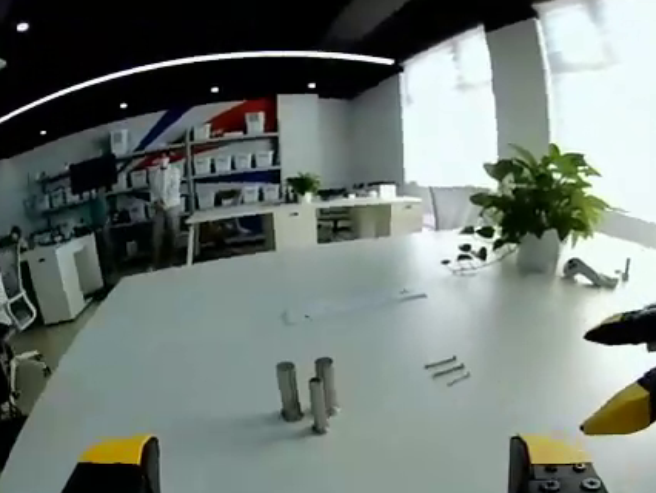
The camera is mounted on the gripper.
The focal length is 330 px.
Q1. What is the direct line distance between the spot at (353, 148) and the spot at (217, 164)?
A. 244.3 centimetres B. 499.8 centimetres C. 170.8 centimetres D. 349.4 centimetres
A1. A

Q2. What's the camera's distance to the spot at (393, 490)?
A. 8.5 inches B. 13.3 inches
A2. A

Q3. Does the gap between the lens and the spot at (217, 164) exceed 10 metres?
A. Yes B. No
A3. B

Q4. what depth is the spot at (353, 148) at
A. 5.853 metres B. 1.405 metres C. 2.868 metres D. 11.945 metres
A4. A

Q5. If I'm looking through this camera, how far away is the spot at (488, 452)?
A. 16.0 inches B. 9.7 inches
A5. B

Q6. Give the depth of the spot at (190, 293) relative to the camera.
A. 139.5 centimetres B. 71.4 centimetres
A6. B

